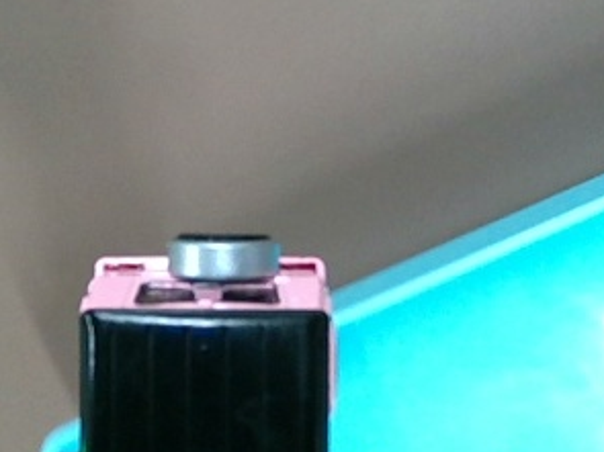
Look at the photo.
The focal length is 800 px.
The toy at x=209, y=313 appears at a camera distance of 5.1 in.
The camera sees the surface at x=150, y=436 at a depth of 5.2 in.
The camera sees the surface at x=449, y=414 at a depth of 15.7 in.
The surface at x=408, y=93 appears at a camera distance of 14.9 in.
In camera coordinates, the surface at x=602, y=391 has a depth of 15.4 in.
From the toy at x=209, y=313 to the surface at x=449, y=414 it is 11.6 in.
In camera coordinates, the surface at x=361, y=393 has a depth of 15.8 in.
